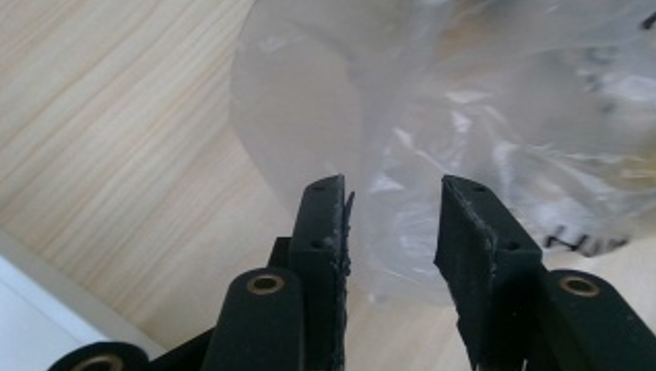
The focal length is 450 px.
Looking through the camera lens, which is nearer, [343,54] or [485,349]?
[485,349]

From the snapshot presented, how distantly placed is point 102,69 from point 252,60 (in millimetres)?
78

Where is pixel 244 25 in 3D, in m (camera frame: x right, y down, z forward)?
(-0.044, -0.086, 0.243)

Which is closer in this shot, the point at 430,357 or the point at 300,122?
the point at 430,357

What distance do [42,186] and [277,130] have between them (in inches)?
4.42

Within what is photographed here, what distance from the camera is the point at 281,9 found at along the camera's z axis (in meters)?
0.24

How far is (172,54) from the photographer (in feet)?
0.78

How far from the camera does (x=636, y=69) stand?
0.680 ft

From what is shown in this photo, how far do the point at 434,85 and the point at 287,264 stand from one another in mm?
156

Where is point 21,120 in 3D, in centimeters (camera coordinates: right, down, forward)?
(-15.0, -3.2, 22.7)

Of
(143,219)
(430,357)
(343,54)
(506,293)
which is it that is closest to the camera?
(506,293)

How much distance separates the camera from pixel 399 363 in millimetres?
181

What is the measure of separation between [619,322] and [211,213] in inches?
6.89

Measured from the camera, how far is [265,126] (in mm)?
221

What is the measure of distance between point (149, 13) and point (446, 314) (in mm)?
218

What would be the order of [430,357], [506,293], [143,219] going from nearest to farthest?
[506,293] < [430,357] < [143,219]

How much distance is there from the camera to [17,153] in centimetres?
22.1

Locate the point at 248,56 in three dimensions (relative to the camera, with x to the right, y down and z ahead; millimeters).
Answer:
(-41, -67, 235)

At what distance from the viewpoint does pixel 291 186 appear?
21.0cm

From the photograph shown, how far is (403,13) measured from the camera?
231 millimetres

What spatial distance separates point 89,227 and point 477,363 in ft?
0.61

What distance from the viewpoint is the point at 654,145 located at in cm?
18.6

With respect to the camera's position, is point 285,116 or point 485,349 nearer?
point 485,349
